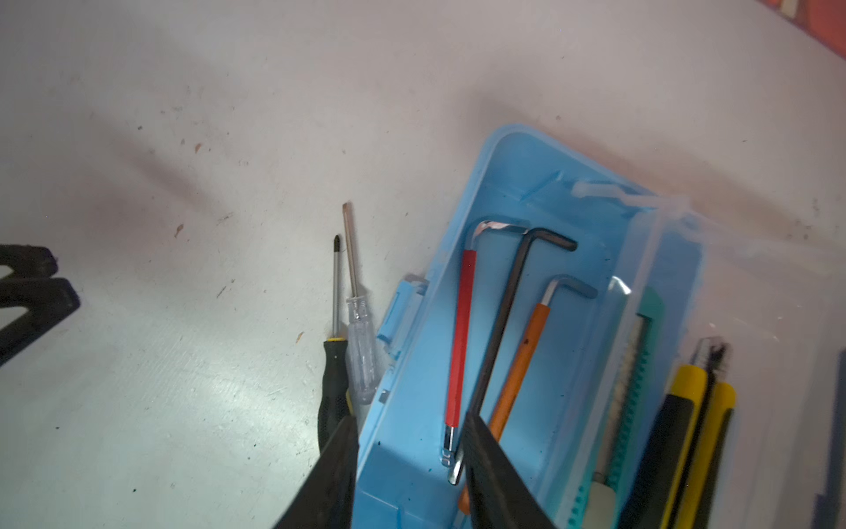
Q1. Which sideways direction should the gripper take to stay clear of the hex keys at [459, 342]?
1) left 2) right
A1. 1) left

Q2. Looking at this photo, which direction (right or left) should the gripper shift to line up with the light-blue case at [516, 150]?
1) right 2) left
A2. 1) right

